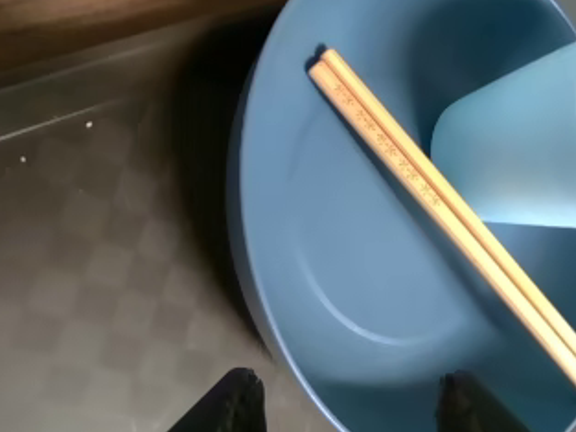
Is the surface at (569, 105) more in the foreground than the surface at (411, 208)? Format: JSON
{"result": true}
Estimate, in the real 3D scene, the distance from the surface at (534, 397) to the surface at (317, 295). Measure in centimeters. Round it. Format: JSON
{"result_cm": 10}
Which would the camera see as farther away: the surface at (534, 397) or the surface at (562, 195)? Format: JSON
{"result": "surface at (534, 397)"}
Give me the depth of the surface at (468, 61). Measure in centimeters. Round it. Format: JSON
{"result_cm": 27}
